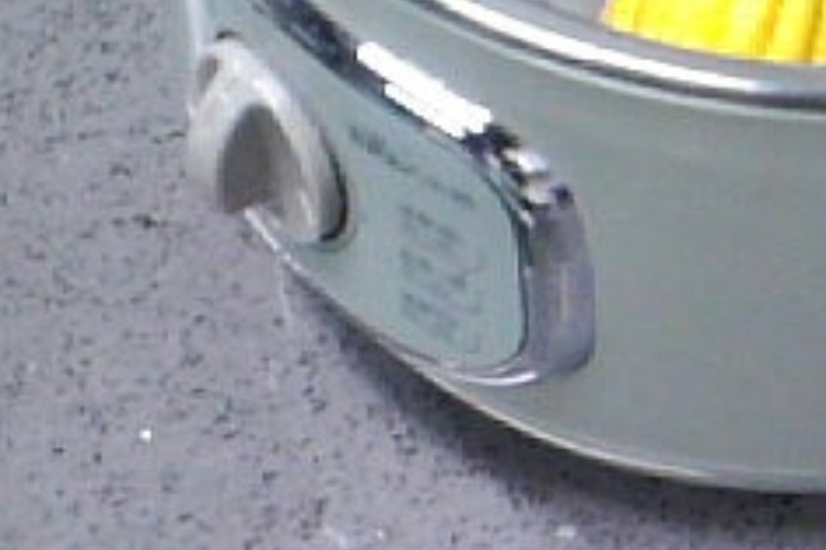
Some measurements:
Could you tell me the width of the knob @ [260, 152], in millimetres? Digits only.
36
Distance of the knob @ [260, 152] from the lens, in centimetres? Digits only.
30.1
